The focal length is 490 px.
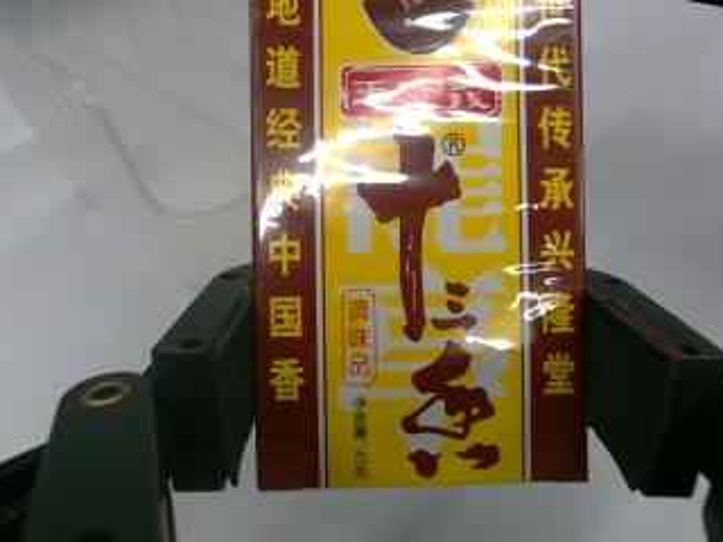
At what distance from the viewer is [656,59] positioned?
32.8 centimetres

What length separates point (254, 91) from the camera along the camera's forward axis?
0.078 metres

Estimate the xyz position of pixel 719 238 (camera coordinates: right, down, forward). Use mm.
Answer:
(163, -15, 219)

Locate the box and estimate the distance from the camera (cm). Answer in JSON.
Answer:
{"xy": [419, 247], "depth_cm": 7.9}

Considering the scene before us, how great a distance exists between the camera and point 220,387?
0.213 ft

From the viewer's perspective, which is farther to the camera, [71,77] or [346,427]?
[71,77]

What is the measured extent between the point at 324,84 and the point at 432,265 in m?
0.034

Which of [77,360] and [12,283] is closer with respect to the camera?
[77,360]

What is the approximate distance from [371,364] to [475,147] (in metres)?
0.039

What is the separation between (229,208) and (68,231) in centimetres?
11.6

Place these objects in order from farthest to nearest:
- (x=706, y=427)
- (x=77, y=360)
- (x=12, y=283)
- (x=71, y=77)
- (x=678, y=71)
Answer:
(x=678, y=71) → (x=12, y=283) → (x=77, y=360) → (x=71, y=77) → (x=706, y=427)

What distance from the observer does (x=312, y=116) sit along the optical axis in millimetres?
78

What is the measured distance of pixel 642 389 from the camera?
6.7 cm

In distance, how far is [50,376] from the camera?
0.582ft

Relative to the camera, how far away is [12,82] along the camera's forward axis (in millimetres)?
179

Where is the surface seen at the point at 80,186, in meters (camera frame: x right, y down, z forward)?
(-0.130, -0.039, 0.227)

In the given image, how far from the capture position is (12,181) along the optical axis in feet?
0.817

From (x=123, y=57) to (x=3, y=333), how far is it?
13.6 cm
